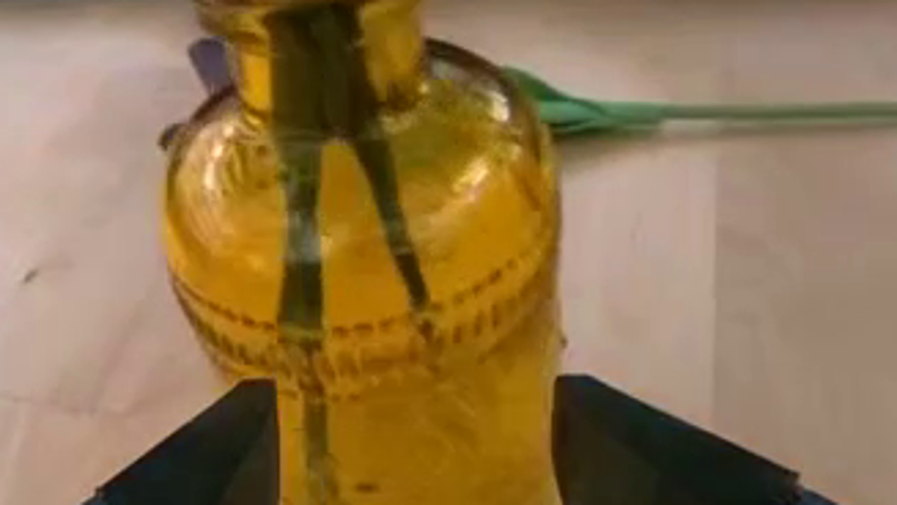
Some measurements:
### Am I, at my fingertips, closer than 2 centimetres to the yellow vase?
no

